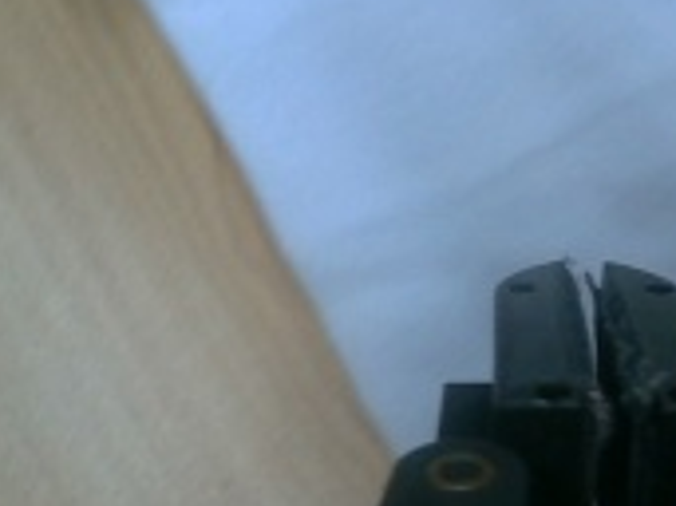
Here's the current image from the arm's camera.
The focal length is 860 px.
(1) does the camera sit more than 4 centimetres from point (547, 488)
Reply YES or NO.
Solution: YES
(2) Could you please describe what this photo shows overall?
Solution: The view is blurry, with a light tan, wood-like surface on the left and a pale bluish-white area with faint creases on the right. Part of a dark gripper reaches in from the lower right. No object is being clearly held.
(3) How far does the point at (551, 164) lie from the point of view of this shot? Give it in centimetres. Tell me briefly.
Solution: Close to 13 centimetres.
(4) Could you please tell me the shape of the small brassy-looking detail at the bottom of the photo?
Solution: A round ring
